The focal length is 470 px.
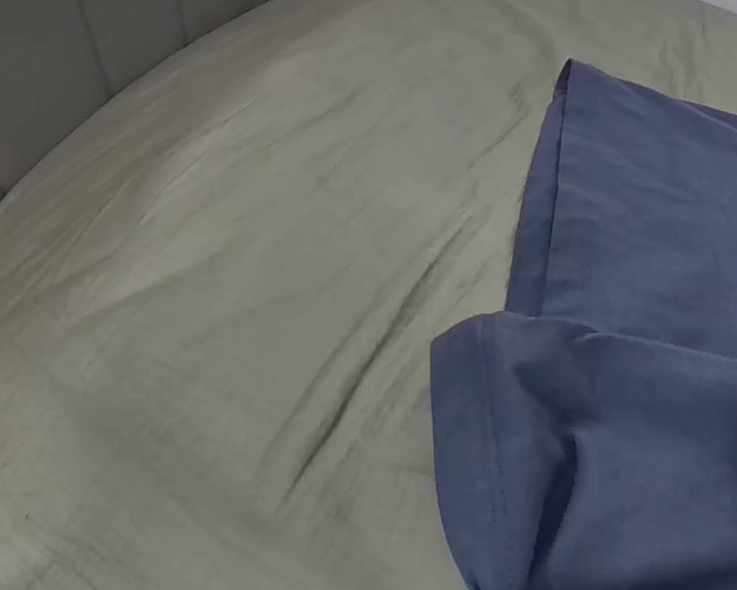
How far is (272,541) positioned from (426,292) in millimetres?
108

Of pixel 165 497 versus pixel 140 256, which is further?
pixel 140 256

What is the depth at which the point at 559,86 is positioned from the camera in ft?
0.997

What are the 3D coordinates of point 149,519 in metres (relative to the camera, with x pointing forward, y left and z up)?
(0.141, 0.080, -0.070)

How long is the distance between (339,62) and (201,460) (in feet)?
1.118

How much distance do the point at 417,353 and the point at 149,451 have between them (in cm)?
10.7

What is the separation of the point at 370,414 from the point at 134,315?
130 mm

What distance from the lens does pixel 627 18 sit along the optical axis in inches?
18.64

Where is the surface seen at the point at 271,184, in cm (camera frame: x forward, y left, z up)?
(26.0, 5.5, 6.2)

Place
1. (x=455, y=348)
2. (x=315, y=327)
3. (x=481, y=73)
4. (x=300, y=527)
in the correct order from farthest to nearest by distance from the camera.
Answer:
(x=481, y=73), (x=315, y=327), (x=455, y=348), (x=300, y=527)

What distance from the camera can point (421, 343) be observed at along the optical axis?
17.0 centimetres

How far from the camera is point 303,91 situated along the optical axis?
1.132ft

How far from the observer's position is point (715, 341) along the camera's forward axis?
152 millimetres

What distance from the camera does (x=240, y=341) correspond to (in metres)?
0.186

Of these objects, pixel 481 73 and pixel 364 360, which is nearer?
pixel 364 360

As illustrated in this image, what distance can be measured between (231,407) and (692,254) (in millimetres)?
211

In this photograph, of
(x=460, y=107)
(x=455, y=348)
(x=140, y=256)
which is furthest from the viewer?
(x=460, y=107)

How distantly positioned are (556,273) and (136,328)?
0.186 meters

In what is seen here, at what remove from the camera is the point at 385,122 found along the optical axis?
0.289 meters

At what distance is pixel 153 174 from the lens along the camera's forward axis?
0.988 ft

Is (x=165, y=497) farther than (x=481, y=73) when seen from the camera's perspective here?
No

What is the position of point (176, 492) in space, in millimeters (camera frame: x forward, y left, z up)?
(146, 70, -62)

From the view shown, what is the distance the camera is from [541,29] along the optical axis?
41.4 cm
